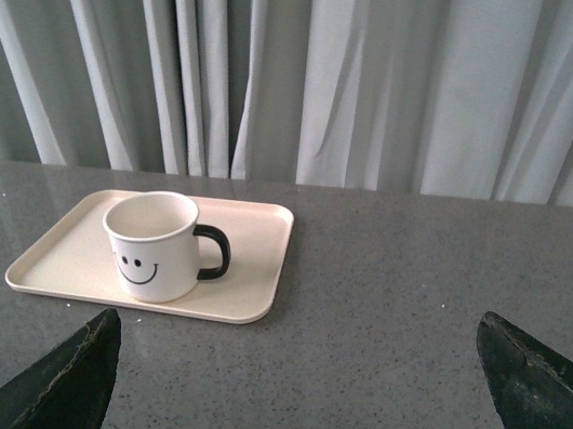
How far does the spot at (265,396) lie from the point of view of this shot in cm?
about 35 cm
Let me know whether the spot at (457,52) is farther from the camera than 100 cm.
nope
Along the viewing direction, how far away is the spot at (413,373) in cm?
about 38 cm
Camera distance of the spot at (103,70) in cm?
about 63 cm
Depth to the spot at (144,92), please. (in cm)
about 67 cm
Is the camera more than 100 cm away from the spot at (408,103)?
nope
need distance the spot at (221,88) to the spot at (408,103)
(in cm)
about 26 cm
